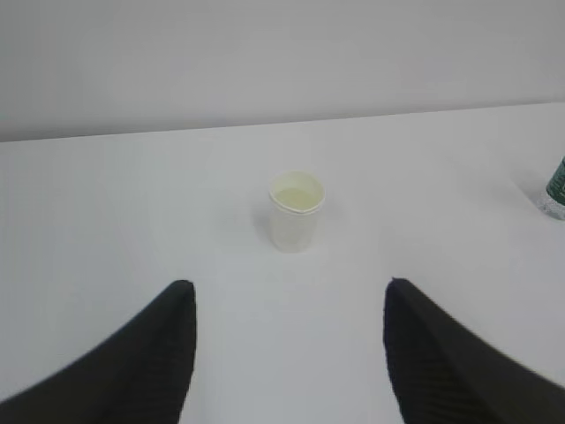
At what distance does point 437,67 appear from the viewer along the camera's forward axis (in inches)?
30.91

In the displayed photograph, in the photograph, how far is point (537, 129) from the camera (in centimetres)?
78.3

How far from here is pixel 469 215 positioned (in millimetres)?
608

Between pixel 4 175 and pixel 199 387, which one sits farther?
pixel 4 175

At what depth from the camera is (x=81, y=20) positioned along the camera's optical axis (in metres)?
0.61

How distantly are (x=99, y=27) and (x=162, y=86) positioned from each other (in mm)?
125

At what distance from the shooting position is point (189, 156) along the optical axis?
0.68 meters

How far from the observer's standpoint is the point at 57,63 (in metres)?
0.65

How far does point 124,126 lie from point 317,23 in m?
0.36

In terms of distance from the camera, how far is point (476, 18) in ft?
2.38

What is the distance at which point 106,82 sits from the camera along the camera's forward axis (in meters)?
0.69

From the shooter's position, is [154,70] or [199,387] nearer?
[199,387]

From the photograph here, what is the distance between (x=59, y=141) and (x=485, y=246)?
64.3cm

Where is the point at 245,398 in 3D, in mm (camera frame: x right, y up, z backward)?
(-34, -187, -407)

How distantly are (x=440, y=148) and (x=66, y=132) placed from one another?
0.62m

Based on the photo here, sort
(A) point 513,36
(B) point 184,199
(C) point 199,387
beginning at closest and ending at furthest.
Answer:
(C) point 199,387 → (B) point 184,199 → (A) point 513,36

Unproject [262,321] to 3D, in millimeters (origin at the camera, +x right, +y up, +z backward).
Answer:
(-22, -134, -467)

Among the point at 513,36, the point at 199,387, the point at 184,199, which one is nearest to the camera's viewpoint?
the point at 199,387

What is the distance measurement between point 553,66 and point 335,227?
1.920 feet

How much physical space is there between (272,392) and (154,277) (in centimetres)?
18.8

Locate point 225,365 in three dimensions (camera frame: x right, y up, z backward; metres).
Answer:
(-0.056, -0.165, -0.430)

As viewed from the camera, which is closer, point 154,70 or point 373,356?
point 373,356

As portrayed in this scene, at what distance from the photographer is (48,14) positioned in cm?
59.4
